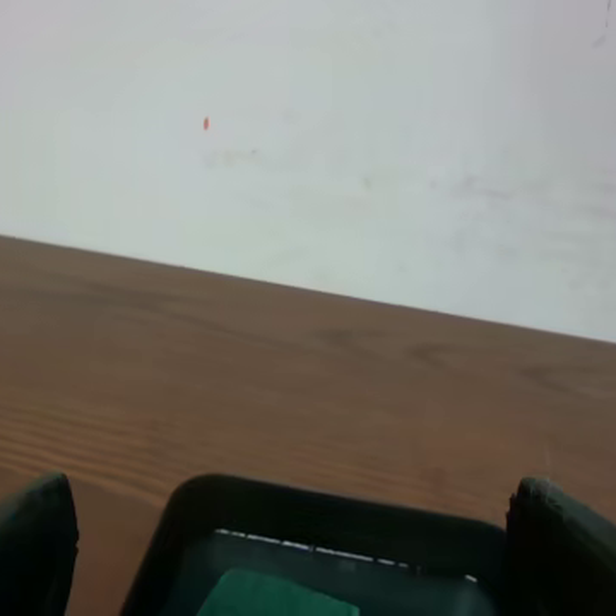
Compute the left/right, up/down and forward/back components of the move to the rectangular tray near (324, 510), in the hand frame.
Shift 1.7 cm right, 16.1 cm down and 15.3 cm forward.
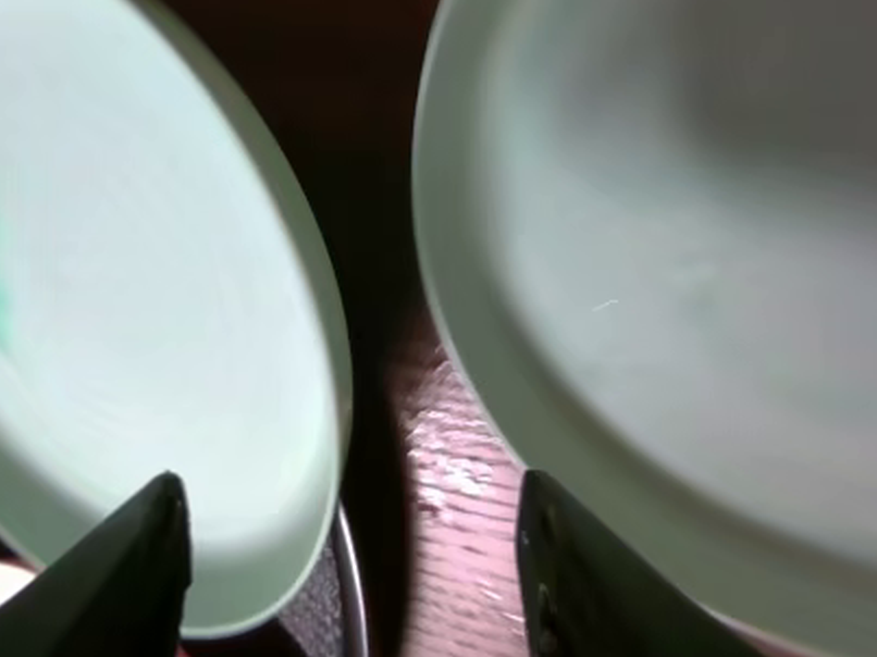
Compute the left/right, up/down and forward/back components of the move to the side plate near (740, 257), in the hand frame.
Shift 8.3 cm right, 1.4 cm up and 6.4 cm forward.
